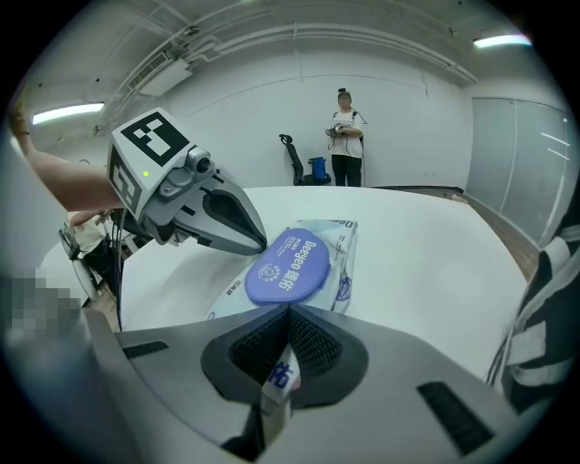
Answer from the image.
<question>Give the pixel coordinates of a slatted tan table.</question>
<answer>not in this picture</answer>
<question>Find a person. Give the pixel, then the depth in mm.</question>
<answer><344, 136>, 1619 mm</answer>
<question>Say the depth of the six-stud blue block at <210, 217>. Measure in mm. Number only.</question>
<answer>not visible</answer>
